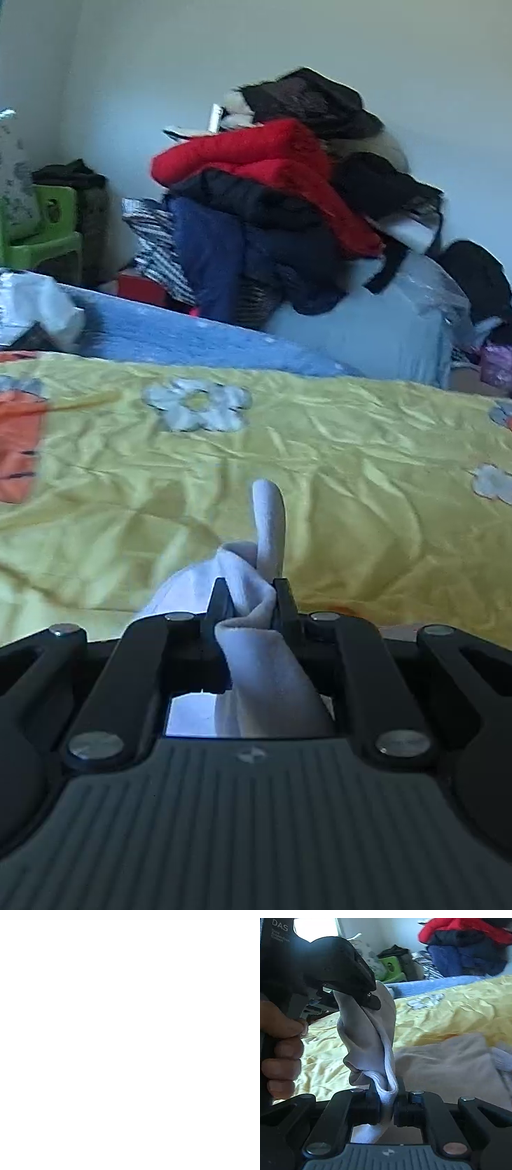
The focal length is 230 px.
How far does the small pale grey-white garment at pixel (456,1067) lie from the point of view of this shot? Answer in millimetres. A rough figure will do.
roughly 270 millimeters
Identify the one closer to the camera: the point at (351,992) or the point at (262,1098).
the point at (262,1098)
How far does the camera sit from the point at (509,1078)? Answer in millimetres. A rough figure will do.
roughly 211 millimeters
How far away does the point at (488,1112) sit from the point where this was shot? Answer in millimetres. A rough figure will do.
roughly 79 millimeters
